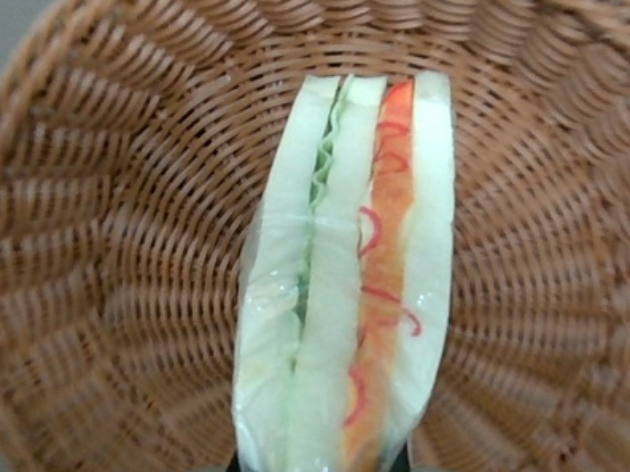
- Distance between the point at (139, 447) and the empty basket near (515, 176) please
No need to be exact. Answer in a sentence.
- I don't see any empty basket in this image.
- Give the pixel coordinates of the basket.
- (86, 236)
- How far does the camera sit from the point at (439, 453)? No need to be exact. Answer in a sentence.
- Its depth is about 27 cm.
